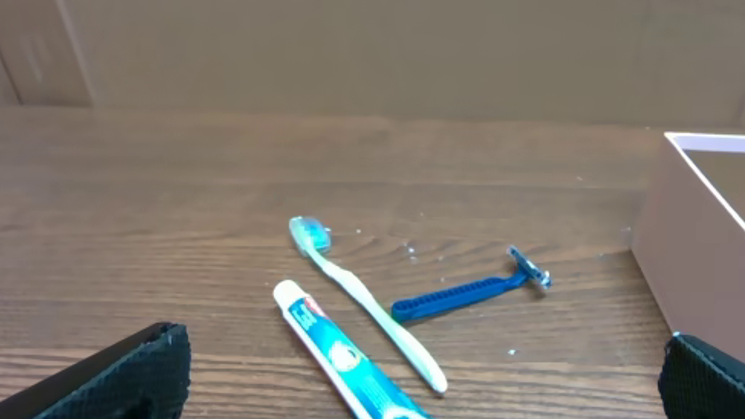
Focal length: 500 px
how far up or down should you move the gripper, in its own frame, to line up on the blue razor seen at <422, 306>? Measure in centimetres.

Down by 14.5 centimetres.

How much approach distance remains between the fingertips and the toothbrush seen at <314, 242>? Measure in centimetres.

About 24.9 centimetres.

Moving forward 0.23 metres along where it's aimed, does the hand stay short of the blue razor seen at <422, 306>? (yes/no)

No.

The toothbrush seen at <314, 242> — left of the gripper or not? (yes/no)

Yes.

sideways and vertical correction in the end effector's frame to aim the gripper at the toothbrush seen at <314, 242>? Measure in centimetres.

Left by 8.3 centimetres, then down by 14.0 centimetres.

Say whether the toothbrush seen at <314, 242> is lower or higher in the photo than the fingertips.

Higher.

